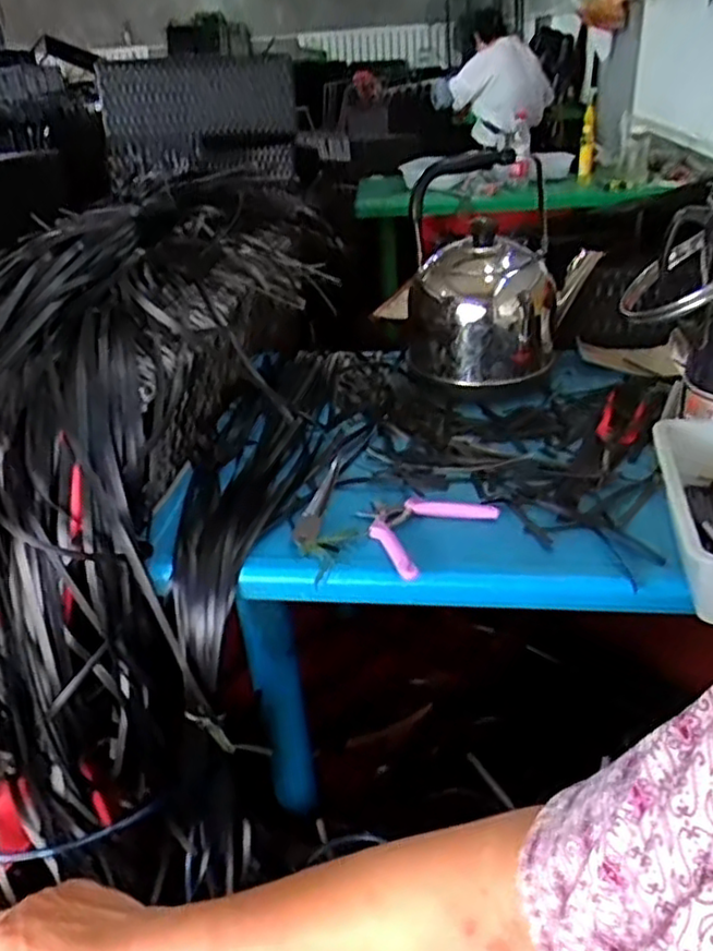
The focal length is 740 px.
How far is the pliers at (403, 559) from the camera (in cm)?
77.3
